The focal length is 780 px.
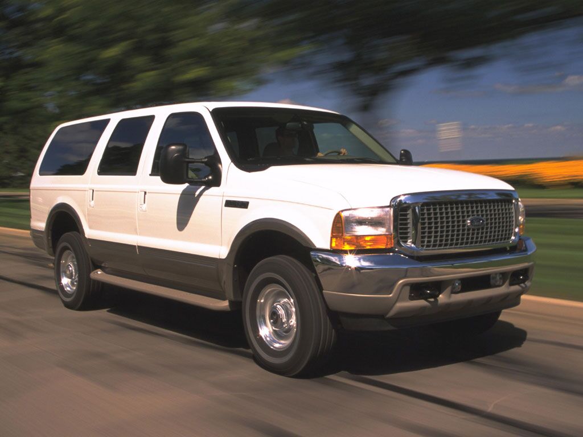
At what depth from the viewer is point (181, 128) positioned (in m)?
6.68

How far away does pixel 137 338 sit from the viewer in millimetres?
6668

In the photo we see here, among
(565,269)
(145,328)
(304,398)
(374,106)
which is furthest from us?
(374,106)

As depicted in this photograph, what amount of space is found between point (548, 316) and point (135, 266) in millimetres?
3807

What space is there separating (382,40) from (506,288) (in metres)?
6.98

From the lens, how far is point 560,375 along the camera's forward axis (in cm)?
541

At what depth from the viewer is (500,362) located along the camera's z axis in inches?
227

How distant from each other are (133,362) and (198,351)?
0.56 metres

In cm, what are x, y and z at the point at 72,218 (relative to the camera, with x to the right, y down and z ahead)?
(-236, 0, 836)

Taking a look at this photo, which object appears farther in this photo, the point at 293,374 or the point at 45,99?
the point at 45,99

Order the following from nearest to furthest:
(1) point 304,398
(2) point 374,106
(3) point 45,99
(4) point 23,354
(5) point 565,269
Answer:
(1) point 304,398 → (4) point 23,354 → (5) point 565,269 → (2) point 374,106 → (3) point 45,99

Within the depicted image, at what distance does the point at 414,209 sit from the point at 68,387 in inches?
101

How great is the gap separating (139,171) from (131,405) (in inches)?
109

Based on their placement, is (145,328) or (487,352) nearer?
(487,352)

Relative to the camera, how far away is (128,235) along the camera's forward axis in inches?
280

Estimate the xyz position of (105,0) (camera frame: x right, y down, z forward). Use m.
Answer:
(-3.20, -3.75, 13.38)

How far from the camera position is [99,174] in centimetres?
768

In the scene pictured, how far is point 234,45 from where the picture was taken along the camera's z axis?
506 inches

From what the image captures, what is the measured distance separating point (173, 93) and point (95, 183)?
20.8 feet

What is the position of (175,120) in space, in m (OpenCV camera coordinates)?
(-1.02, -0.85, 6.80)

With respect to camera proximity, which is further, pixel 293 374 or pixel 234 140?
pixel 234 140

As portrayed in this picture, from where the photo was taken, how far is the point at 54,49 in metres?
14.6

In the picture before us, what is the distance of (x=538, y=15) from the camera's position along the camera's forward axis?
1066 cm
